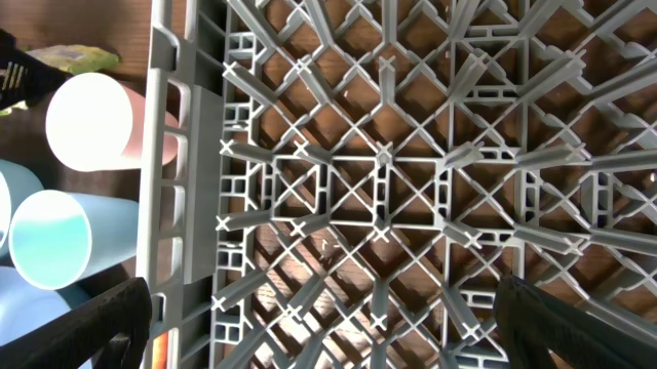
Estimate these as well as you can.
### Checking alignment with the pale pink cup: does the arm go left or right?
Left.

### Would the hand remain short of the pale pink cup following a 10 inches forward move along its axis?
No.

